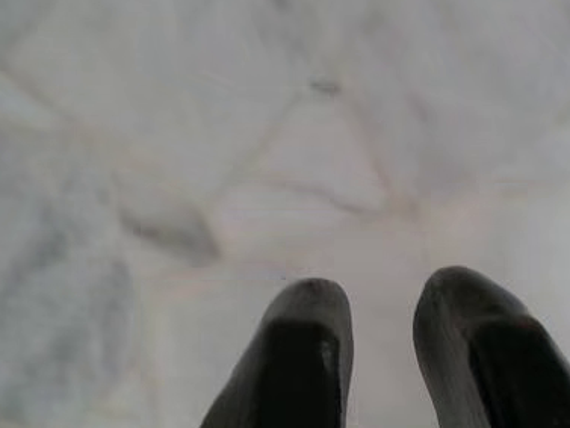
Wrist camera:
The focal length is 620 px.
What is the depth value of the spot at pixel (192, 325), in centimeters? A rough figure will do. Roughly 65 cm
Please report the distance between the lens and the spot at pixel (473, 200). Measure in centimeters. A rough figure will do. Roughly 66 cm
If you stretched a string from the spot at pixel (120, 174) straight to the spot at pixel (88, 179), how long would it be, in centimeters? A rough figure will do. Roughly 4 cm
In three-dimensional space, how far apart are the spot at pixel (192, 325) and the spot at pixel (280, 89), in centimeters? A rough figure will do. Roughly 28 cm
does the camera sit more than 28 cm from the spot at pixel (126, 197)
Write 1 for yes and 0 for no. 1
